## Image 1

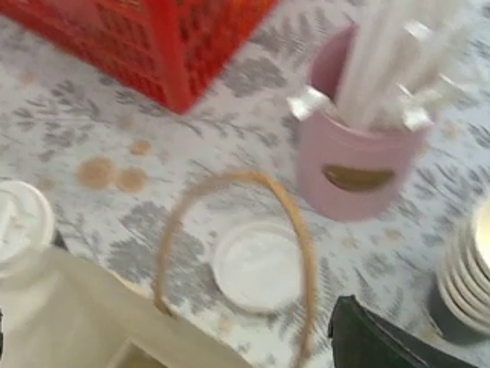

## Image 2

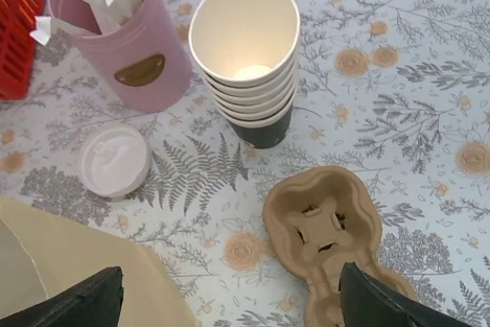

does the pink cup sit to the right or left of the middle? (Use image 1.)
right
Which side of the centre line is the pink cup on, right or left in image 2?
left
